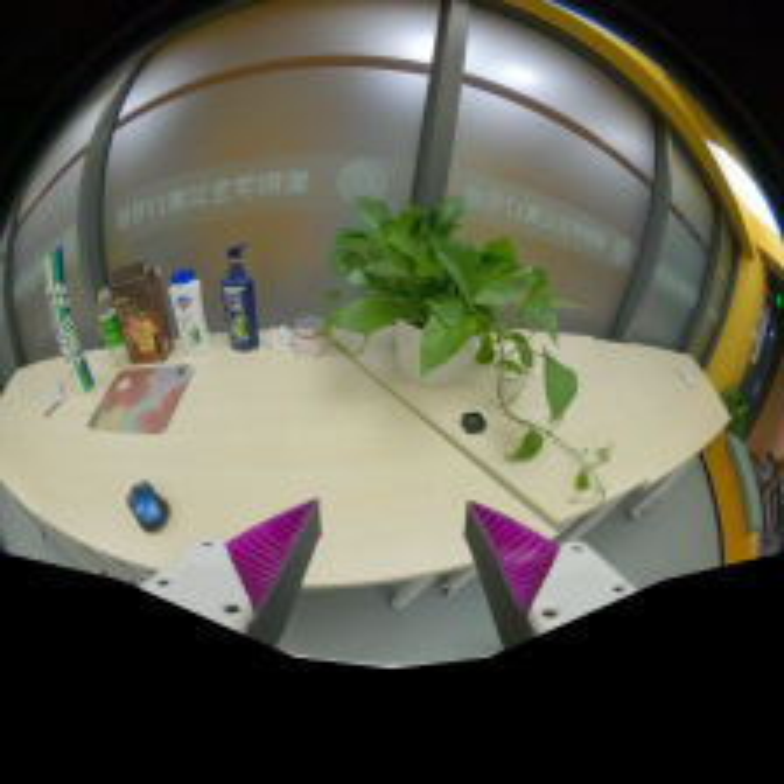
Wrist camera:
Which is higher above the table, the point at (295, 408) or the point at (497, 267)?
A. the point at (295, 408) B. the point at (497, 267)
B
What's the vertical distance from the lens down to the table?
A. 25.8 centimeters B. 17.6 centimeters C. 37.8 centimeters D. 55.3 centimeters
C
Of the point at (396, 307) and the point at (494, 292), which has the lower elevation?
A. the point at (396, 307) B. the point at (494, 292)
A
